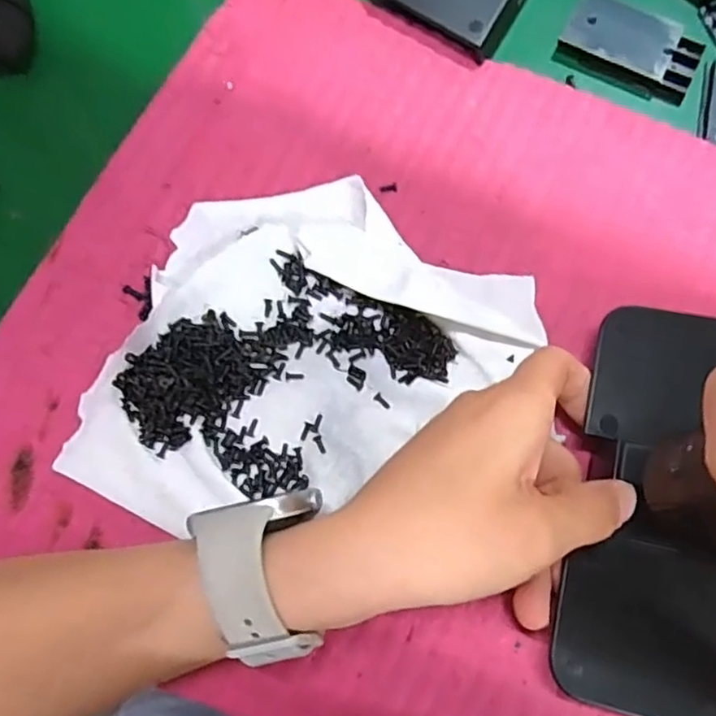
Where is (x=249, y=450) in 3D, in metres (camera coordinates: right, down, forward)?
(-0.045, 0.040, 0.274)

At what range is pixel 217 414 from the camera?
279mm

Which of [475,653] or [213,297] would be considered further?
[213,297]

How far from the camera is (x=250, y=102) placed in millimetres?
331

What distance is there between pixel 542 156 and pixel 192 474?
0.721 feet

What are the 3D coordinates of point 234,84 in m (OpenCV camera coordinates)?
(-0.059, -0.132, 0.334)

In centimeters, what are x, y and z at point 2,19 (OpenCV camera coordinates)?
(-16.6, -15.7, 33.5)

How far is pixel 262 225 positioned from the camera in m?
0.30

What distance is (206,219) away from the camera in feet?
1.02

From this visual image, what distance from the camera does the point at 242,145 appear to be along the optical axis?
0.32m

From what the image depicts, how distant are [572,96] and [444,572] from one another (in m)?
0.25

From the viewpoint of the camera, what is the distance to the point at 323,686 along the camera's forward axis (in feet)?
0.80

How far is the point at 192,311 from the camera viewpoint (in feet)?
0.96

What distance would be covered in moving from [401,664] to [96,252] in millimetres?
224

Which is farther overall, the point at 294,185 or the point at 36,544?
the point at 294,185

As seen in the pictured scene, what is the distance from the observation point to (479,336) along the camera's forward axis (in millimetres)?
283

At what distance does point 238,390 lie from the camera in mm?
281

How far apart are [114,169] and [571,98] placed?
22.3 centimetres

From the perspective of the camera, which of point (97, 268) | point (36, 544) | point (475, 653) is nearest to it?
point (475, 653)

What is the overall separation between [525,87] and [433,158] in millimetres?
62

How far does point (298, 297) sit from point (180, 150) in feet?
0.31

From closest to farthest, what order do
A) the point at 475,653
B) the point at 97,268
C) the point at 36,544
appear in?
1. the point at 475,653
2. the point at 36,544
3. the point at 97,268

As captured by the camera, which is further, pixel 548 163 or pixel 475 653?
pixel 548 163
